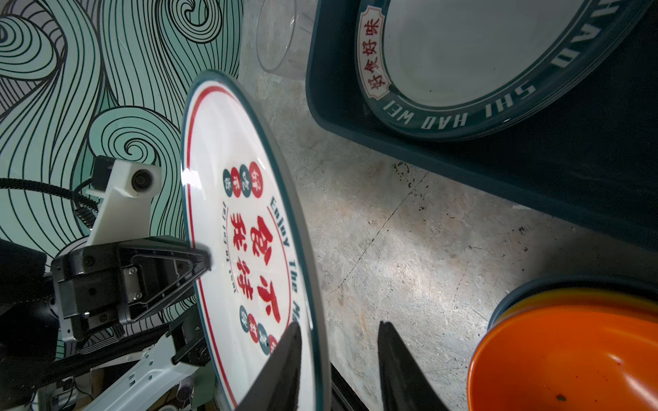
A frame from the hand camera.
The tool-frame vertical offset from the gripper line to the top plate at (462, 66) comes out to 3.8 inches up.
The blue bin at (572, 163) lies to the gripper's right.
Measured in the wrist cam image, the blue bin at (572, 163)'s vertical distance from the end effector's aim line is 1.6 inches up.
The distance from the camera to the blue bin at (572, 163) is 6.0 inches.
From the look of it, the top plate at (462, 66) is 7.2 inches from the camera.
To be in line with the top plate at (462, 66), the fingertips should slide 4.0 inches to the right.
